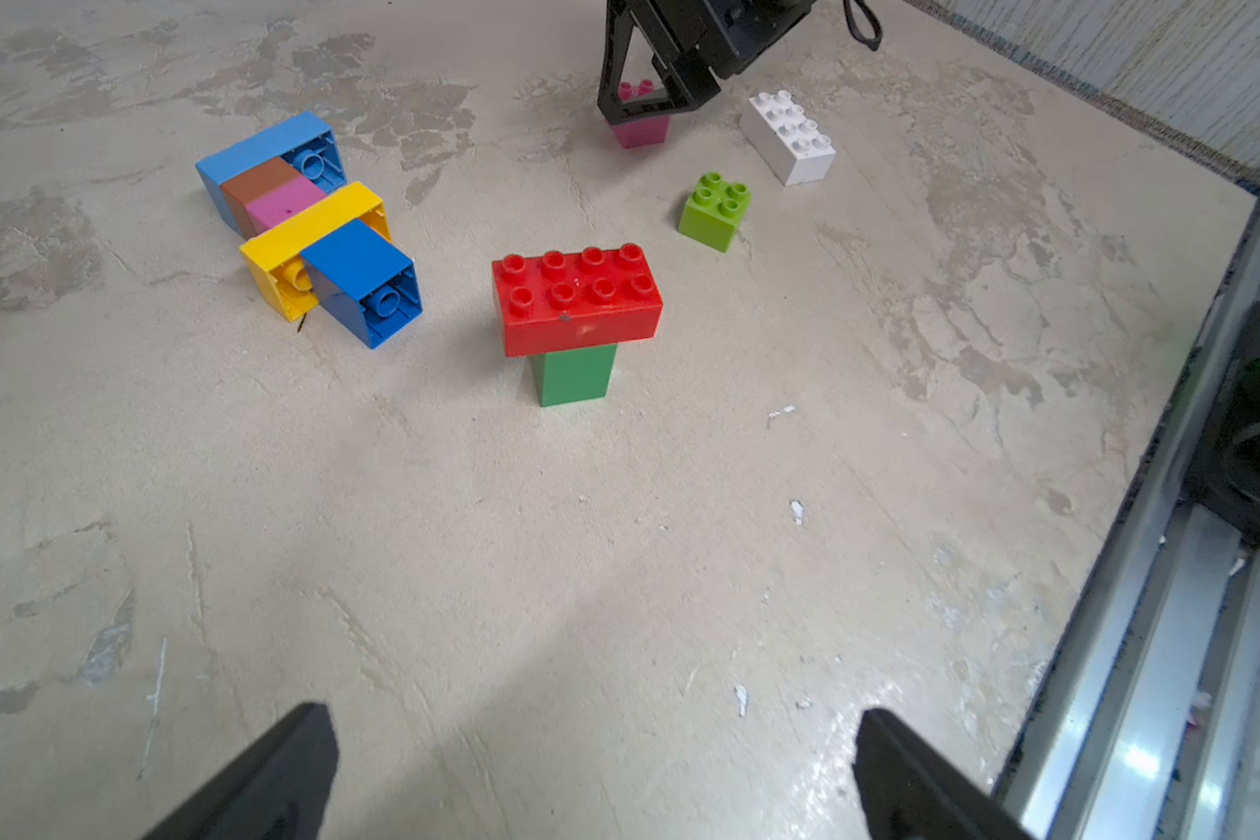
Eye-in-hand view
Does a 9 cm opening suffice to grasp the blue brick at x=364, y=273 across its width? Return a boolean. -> true
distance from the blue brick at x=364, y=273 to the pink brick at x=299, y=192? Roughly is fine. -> 6 cm
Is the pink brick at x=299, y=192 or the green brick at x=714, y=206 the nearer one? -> the pink brick
